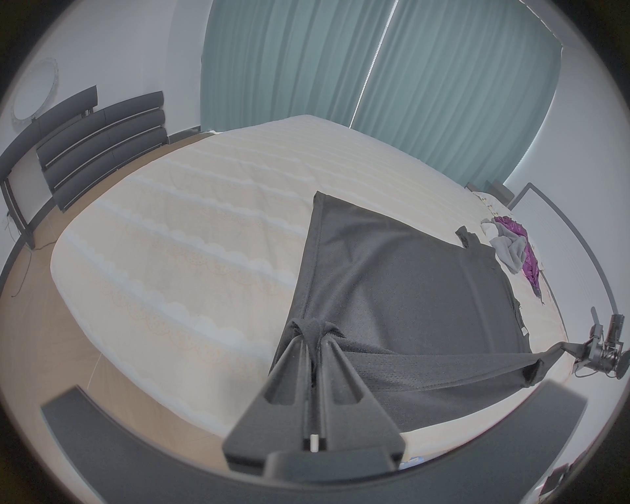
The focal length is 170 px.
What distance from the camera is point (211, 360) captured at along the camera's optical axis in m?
0.112

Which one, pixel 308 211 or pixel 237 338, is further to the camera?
pixel 308 211

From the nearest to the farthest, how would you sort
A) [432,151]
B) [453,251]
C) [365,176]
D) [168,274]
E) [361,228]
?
[168,274]
[361,228]
[453,251]
[365,176]
[432,151]

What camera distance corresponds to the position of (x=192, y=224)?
0.622 feet

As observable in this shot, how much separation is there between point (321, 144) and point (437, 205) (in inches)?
17.83

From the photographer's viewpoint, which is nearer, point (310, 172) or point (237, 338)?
point (237, 338)

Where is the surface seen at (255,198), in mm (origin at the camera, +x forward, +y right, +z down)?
(254, -94, -85)

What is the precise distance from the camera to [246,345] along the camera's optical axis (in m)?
0.128

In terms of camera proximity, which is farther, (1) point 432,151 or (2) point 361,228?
(1) point 432,151

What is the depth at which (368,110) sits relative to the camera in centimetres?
112.5

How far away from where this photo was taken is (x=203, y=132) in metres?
1.543

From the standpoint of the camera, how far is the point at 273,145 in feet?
1.415

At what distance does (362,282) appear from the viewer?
0.187m

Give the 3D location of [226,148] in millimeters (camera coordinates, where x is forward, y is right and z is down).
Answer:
(359, -222, -260)

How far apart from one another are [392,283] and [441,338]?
0.094 m

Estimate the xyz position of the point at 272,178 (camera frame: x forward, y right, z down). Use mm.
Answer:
(306, -82, -142)

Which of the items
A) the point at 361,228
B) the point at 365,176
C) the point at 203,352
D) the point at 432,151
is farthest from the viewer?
the point at 432,151

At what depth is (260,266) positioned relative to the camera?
17.9 cm

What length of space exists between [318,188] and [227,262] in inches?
8.80

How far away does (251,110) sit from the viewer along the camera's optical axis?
1323 millimetres

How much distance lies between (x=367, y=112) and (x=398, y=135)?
0.329 metres

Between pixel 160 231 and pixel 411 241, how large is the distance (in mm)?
377

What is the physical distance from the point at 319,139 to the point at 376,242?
1.818ft
